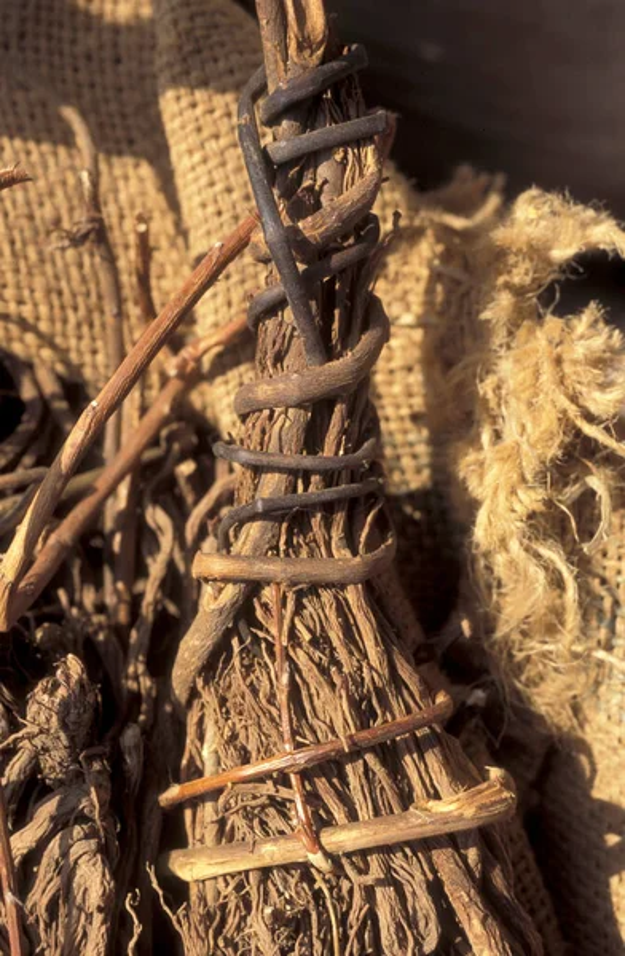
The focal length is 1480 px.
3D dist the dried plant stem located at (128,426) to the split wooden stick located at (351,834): 4 inches
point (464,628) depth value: 13 inches
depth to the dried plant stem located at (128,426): 13 inches
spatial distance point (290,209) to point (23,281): 4 inches
